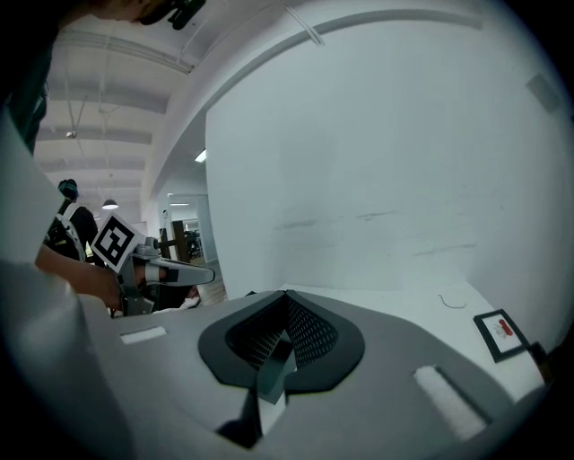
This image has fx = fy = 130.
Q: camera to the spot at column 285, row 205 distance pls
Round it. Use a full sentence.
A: The spot at column 285, row 205 sits 60 centimetres from the camera.
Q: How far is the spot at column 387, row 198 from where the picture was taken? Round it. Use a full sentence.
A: The distance between the lens and the spot at column 387, row 198 is 39 centimetres.
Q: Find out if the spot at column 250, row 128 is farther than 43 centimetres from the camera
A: yep
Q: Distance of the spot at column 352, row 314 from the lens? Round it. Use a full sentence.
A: The spot at column 352, row 314 lies at roughly 7 centimetres from the camera.
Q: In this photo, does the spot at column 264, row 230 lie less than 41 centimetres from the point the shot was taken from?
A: nope
